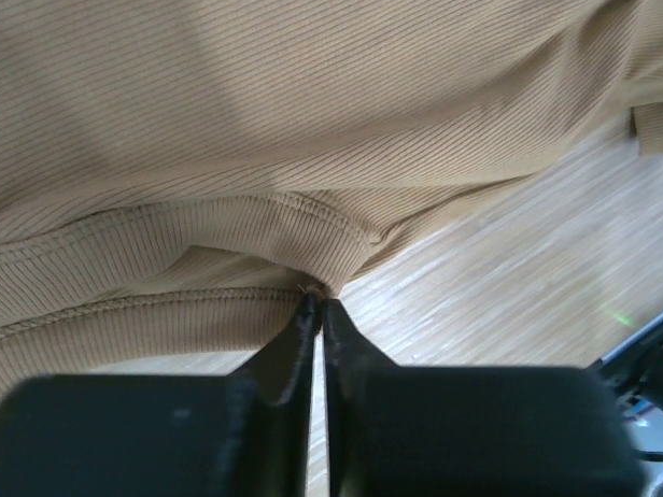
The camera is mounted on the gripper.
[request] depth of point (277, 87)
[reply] 12.0 cm.
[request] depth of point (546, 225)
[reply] 21.7 cm.
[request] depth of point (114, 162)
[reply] 11.2 cm.
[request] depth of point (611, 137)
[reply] 20.7 cm.
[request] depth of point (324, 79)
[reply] 12.5 cm.
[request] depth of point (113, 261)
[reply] 11.6 cm.
